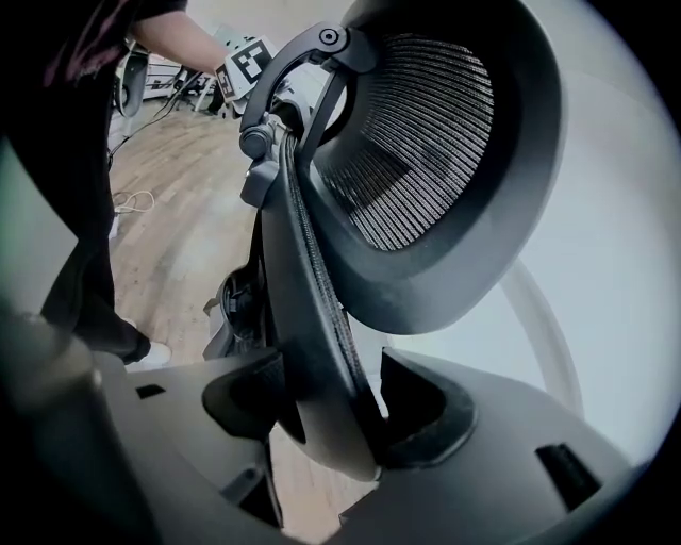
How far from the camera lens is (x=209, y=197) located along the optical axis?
3.891 ft

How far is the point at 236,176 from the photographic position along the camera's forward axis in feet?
5.304

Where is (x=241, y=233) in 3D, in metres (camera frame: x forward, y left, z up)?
(1.299, 0.910, 0.338)

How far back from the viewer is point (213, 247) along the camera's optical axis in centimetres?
102.7

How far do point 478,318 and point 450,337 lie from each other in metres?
0.227

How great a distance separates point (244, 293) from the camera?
35.5cm

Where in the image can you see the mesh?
(421,139)

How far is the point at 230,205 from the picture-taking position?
1341 millimetres

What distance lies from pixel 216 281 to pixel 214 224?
547 mm

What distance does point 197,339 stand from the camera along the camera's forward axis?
26.93 inches

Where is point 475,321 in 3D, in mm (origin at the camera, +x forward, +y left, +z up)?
(855, -878, -336)

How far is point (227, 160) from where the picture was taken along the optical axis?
63.96 inches

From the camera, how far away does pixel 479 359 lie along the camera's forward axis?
75.8 cm

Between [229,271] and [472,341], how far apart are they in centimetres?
175.4
